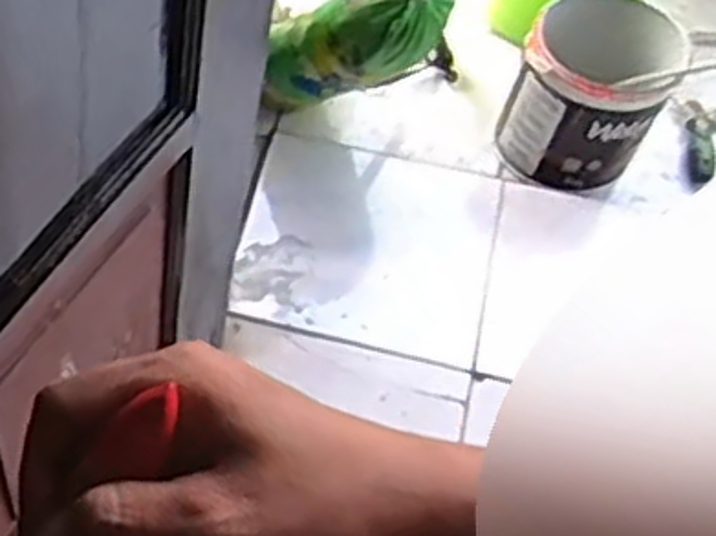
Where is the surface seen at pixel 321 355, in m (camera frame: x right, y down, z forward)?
(-0.044, 0.099, 1.229)

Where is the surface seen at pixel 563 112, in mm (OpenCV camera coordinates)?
(222, -177, 1358)

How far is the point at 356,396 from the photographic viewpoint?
3.990ft

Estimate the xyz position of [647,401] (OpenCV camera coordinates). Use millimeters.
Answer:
(366, 181, 1552)

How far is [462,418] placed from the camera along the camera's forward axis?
1.239m

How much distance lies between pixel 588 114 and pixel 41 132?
2.923ft

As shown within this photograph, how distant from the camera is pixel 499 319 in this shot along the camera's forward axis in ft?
4.716

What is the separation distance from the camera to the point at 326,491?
0.987ft

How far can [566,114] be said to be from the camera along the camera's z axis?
4.457 ft

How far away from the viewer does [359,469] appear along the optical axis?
0.308 metres

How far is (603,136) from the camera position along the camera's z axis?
137.3cm

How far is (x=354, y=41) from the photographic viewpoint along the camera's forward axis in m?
1.222

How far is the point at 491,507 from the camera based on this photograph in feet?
4.827
